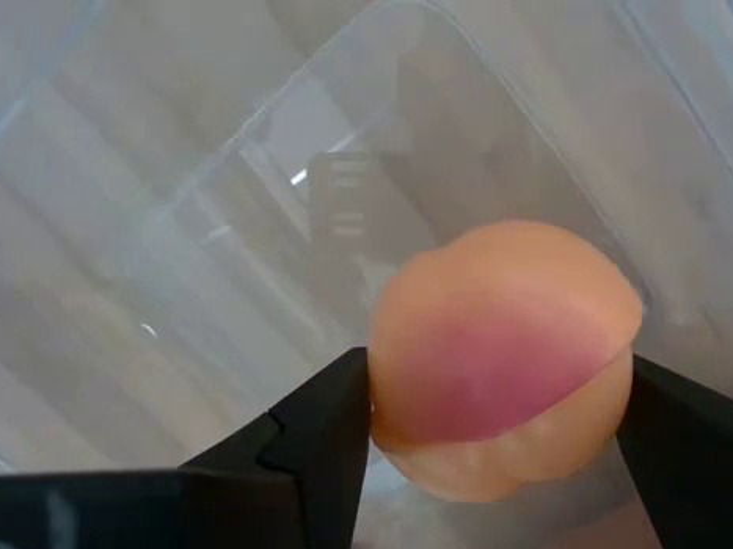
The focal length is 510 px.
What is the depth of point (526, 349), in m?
0.090
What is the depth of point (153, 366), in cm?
17.0
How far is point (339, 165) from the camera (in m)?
0.143
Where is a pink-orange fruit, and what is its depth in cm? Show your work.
Location: (506, 322)
Opposite edges: (505, 223), (505, 494)
Size in pixels = 494 − 223 = 271 px
Actual size ≈ 5.3 cm
Distance = focal length × actual size ÷ size in pixels = 510 × 5.3 ÷ 271 = 10.0 cm
